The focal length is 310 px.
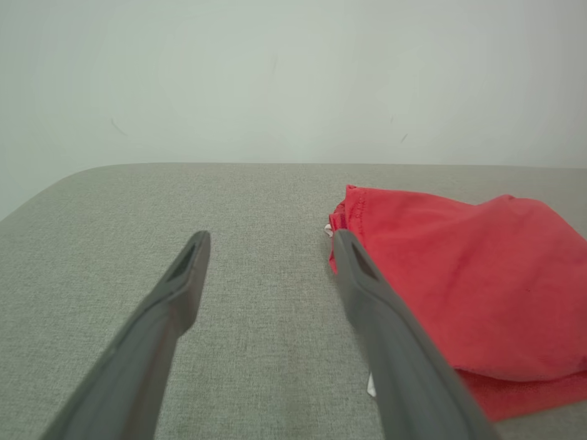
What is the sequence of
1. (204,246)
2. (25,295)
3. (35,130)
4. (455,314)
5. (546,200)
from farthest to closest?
(35,130)
(546,200)
(25,295)
(455,314)
(204,246)

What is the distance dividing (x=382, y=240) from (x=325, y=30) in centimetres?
46.6

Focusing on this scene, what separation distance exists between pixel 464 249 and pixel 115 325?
26.1 cm

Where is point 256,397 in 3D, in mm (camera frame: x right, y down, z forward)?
(-22, 106, 173)

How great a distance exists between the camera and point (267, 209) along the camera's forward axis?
333mm

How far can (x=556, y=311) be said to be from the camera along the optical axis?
0.643ft

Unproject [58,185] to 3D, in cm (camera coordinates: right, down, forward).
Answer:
(-34.2, -5.1, 40.8)

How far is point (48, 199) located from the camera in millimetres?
371

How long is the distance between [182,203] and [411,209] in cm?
24.1

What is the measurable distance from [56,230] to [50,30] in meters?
0.443

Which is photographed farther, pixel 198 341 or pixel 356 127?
pixel 356 127

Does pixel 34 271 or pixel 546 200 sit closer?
pixel 34 271

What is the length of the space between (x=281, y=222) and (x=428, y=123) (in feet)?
1.557

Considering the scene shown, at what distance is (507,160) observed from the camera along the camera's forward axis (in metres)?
0.684

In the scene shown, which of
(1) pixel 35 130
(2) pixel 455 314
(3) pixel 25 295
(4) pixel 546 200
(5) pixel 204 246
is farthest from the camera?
(1) pixel 35 130

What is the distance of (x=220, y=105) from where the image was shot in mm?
587

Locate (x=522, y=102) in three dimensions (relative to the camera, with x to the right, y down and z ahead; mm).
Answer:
(454, -233, 626)

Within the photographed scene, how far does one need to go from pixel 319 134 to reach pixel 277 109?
97 millimetres

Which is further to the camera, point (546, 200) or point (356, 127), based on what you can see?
point (356, 127)

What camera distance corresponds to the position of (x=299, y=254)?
0.886 feet

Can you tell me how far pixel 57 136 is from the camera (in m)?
0.582

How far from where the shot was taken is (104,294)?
0.224m

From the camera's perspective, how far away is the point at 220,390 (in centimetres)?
17.4
